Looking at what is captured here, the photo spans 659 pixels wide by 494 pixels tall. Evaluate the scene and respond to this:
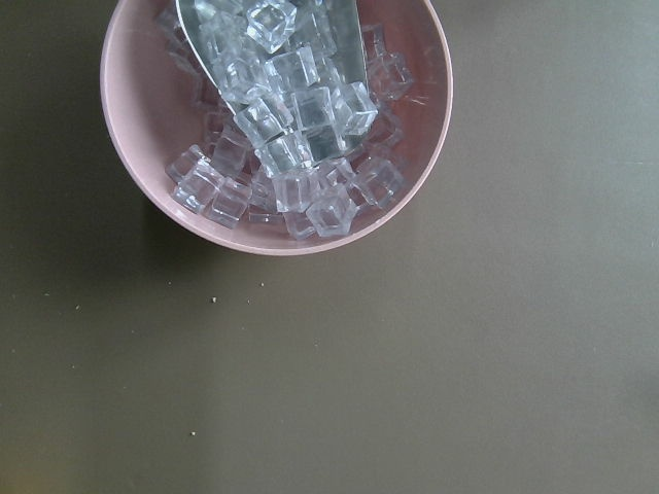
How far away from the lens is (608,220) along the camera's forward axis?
385mm

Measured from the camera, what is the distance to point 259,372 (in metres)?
0.36

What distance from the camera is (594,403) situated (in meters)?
0.38

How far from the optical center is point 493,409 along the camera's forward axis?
37.1cm

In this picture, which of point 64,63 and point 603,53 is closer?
point 64,63

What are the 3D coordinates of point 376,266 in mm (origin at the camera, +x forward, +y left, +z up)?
(368, -35, -16)

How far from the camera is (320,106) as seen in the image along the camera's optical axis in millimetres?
278

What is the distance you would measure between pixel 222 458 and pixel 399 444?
5.22 inches

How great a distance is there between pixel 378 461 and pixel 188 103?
30.0cm

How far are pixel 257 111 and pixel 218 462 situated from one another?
254mm

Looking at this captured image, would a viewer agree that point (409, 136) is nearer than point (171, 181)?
No

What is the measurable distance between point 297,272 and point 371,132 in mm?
117

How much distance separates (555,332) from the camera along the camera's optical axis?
0.38m

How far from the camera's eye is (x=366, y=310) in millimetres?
366

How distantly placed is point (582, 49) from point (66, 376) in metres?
0.47

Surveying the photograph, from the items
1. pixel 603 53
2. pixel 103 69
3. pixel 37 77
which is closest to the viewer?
pixel 103 69

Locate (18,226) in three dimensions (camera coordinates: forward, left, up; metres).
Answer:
(0.347, 0.228, 0.014)

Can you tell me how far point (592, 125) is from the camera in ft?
1.27

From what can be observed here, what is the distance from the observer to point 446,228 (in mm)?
374

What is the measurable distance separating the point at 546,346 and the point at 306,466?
0.21m

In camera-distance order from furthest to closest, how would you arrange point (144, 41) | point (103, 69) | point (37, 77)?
point (37, 77), point (144, 41), point (103, 69)

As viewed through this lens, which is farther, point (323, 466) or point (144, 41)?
point (323, 466)

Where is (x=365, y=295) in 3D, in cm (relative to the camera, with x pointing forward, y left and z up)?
(36.6, -2.6, -3.9)
